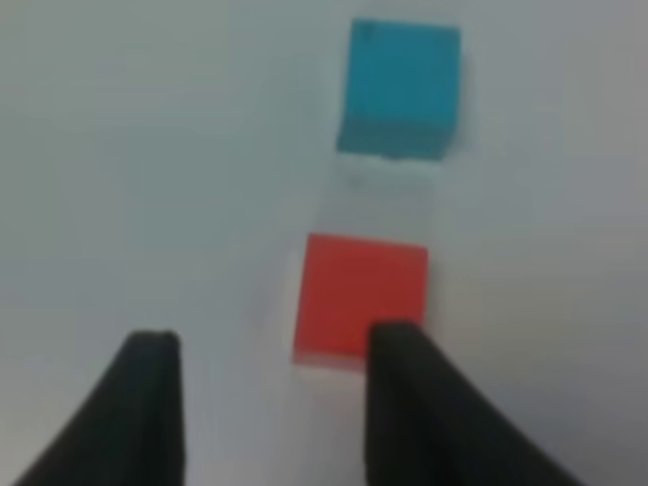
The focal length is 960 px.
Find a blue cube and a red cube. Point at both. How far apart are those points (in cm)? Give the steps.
Blue cube: pixel (403, 84), depth ≈ 33.6 cm
Red cube: pixel (358, 295), depth ≈ 30.8 cm
Offset across the image ≈ 7.1 cm
Depth offset = 33.6 - 30.8 = 2.8 cm
Distance = sqrt(offset across the image^2 + depth offset^2) = sqrt(7.1^2 + 2.8^2) = 7.6 cm
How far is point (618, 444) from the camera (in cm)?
32.6
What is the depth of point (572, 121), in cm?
37.2
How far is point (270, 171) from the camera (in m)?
0.364
